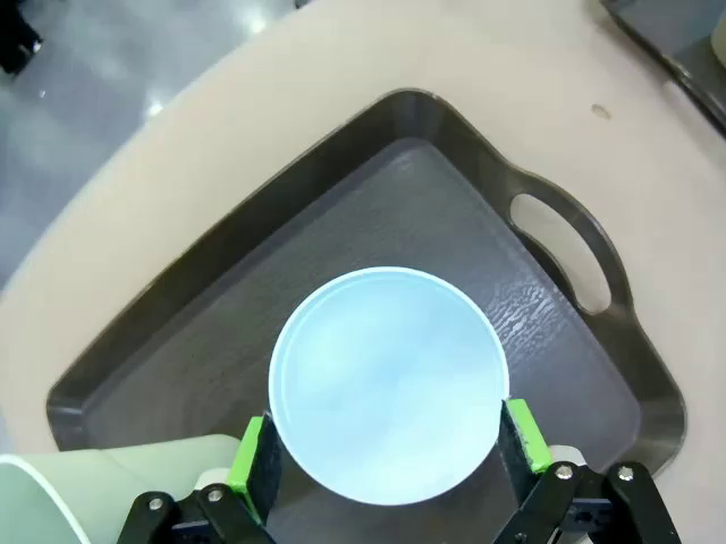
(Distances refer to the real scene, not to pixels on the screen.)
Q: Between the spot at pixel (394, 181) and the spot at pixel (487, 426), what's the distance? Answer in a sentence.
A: I'd say 6.3 in.
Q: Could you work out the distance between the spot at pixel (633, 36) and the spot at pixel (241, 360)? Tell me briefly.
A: Somewhere around 15.2 in.
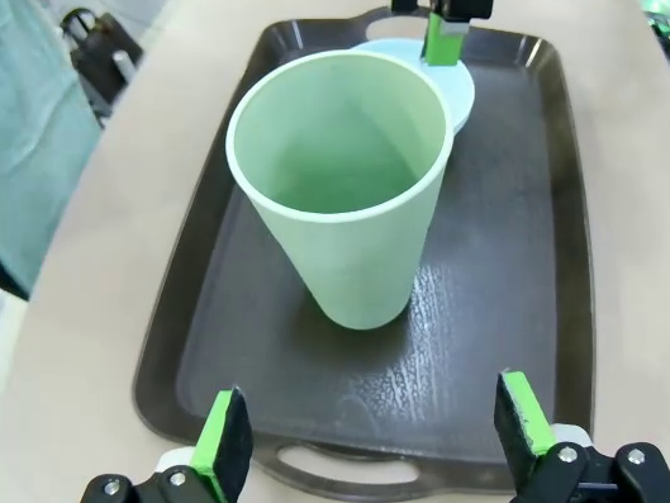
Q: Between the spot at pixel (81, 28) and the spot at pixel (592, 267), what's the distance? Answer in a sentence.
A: I'd say 82.8 in.
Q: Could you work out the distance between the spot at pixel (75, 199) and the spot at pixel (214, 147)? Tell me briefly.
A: Somewhere around 6.0 in.
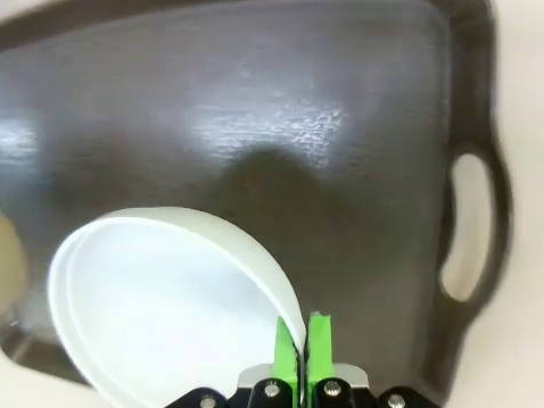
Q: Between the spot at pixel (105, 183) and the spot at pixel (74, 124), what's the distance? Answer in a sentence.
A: I'd say 1.8 in.
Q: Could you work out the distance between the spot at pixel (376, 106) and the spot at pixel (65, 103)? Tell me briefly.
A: Somewhere around 7.7 in.
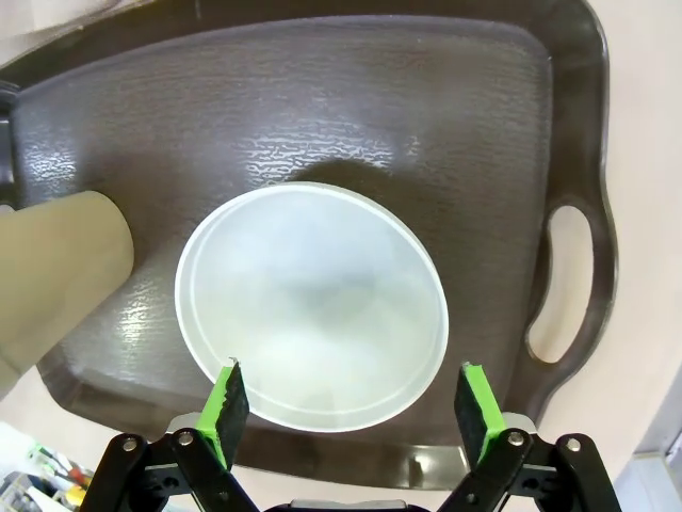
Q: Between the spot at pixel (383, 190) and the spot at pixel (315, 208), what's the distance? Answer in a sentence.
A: I'd say 1.3 in.
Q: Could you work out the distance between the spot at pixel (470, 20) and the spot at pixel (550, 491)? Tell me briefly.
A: Somewhere around 7.0 in.
